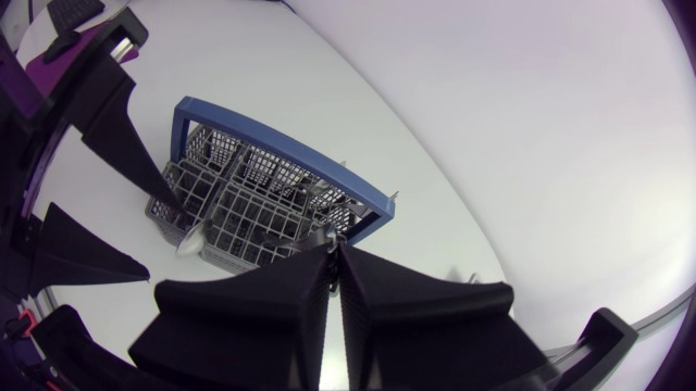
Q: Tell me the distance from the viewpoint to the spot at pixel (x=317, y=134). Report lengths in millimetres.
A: ~505 mm.
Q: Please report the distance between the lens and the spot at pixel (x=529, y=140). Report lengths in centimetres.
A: ~49.1 cm.
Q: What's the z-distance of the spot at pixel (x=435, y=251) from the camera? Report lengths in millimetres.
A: ~526 mm.
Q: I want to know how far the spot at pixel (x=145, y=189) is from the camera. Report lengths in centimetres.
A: ~8.9 cm.
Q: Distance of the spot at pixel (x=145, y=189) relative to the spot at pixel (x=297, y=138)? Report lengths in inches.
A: ~15.6 in.
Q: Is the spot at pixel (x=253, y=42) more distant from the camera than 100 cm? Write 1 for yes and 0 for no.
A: 0
